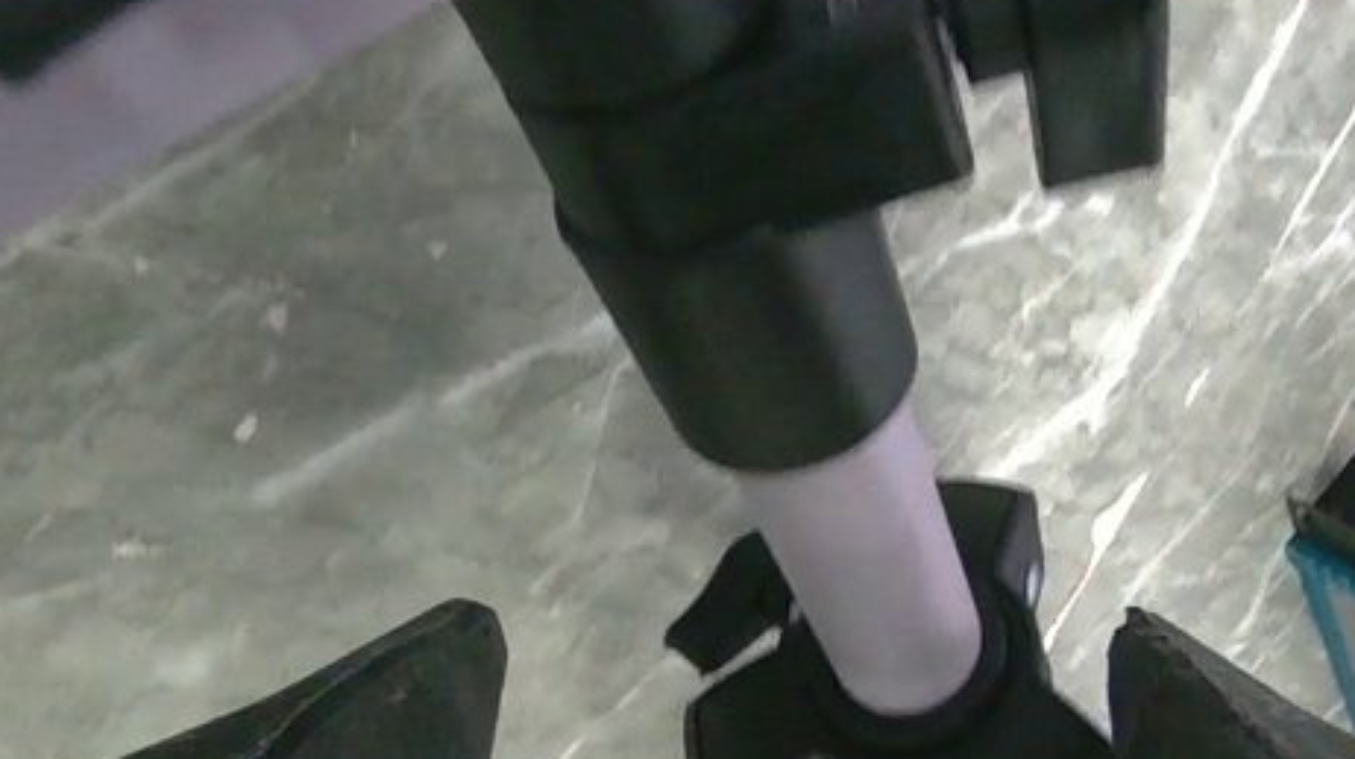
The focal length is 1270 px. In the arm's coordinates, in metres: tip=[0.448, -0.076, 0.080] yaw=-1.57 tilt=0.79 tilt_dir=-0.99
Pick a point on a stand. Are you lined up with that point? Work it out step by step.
Stand: pixel (720, 48)
Going straight down, the gripper lands at: (798, 628)
Error right in the image ~ -0.025 m
Error up in the image ~ 0.071 m
Image right, in the arm's axes = (cos(yaw), sin(yaw)) = (cos(-1.57), sin(-1.57)) = (0.001, -1.000)
Image up, in the arm's axes = (-sin(yaw), cos(yaw)) = (1.000, 0.001)
Move = error right * image right + error up * image up = -0.025 * (0.001, -1.000) + 0.071 * (1.000, 0.001) = (0.071, 0.025) m
Target = tip + move = (0.448, -0.076) + (0.071, 0.025) = (0.519, -0.051) m
Distance to move = sqrt(0.071**2 + 0.025**2) = 0.075 m
Lined up (within 0.02 m)? 0.075 >= 0.02, so no
